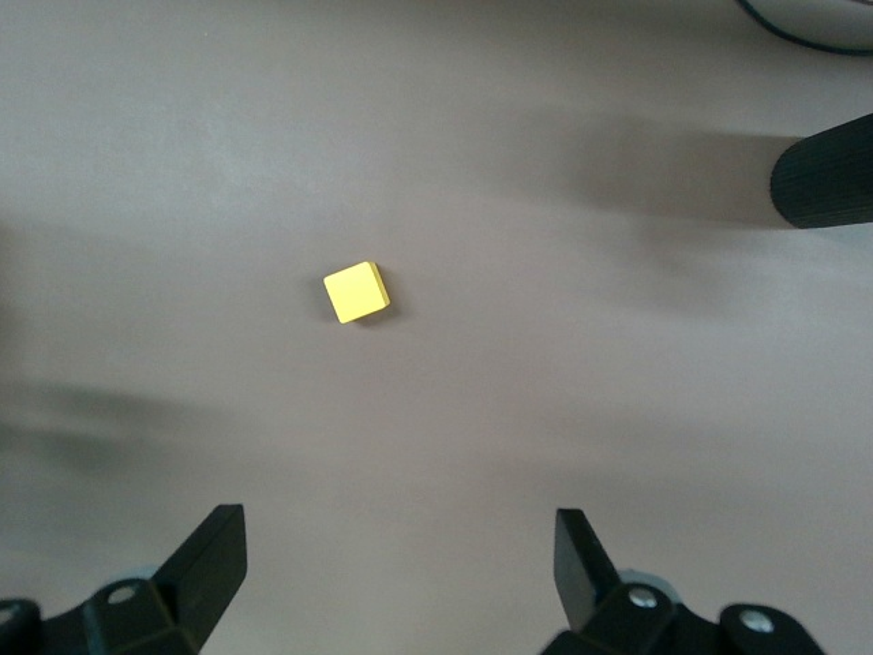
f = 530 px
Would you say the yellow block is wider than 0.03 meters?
Yes
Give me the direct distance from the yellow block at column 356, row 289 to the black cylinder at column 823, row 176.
About 0.436 meters
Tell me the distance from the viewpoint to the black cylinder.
About 0.460 meters
